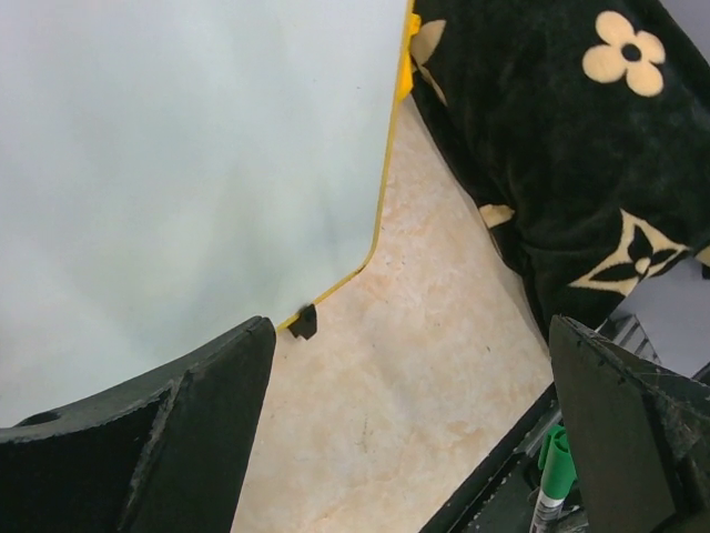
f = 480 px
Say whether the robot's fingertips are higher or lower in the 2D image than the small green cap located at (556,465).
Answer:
higher
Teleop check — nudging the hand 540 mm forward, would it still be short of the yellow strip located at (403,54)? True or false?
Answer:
false
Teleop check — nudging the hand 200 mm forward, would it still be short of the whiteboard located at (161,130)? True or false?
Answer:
false
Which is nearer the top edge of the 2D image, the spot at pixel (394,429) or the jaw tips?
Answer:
the jaw tips
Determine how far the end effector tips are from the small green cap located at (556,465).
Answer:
around 3.1 in
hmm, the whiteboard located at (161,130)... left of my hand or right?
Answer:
left
